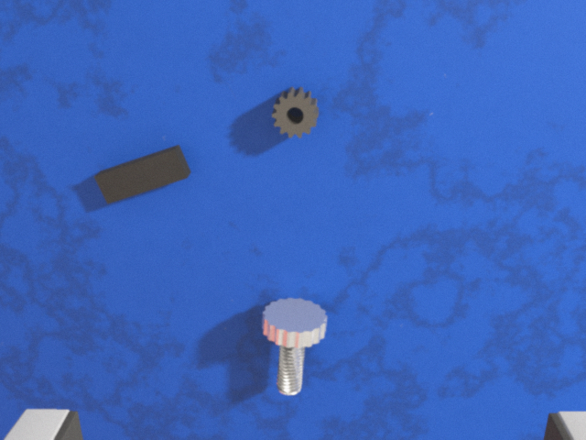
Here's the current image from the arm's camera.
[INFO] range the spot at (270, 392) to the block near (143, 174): 21.4 centimetres
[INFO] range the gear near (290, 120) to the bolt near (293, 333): 14.9 centimetres
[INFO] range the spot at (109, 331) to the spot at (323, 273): 18.2 centimetres
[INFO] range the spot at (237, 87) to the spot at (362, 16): 9.5 centimetres
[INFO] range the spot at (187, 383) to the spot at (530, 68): 36.1 centimetres
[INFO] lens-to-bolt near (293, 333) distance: 42.6 centimetres
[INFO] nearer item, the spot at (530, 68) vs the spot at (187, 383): the spot at (530, 68)
